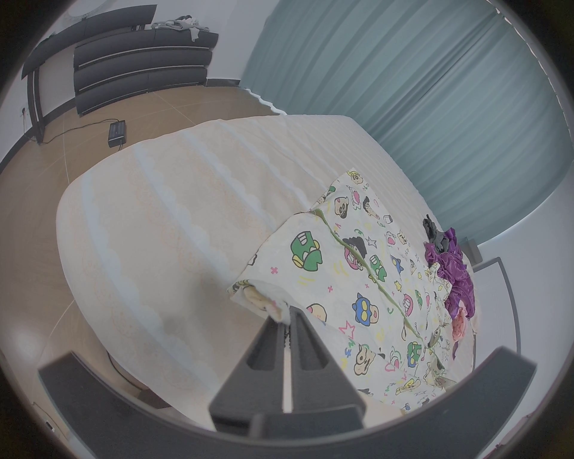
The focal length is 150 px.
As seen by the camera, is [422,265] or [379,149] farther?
[379,149]

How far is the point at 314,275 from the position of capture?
173mm

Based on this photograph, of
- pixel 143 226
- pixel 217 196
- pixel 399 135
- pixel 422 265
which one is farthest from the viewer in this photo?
pixel 399 135

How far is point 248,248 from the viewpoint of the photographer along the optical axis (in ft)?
0.509

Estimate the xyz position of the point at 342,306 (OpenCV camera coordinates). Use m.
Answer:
(0.067, 0.092, 0.170)

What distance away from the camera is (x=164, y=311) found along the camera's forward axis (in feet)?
0.305

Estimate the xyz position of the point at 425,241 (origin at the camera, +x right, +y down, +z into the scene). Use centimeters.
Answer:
(55.9, 4.6, 49.4)

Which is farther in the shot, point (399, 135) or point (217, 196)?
point (399, 135)

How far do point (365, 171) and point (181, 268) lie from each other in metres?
0.537

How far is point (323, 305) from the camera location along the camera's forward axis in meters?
0.159

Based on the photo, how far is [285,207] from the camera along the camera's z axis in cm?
21.0

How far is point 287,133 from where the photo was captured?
0.329 metres

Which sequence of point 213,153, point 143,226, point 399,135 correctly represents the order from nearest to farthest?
point 143,226 → point 213,153 → point 399,135

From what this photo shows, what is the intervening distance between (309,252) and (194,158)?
191 mm

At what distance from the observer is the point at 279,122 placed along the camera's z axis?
347 mm

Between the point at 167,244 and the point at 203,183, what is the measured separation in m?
0.082

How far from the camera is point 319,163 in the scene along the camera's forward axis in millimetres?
323

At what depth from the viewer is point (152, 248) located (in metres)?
0.109

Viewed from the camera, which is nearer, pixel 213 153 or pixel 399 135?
pixel 213 153

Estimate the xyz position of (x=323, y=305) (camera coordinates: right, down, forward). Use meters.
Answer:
(0.041, 0.084, 0.159)

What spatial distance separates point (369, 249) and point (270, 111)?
1.766 m

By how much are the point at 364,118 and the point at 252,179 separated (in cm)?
149.0

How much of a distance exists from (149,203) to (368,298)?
0.954ft
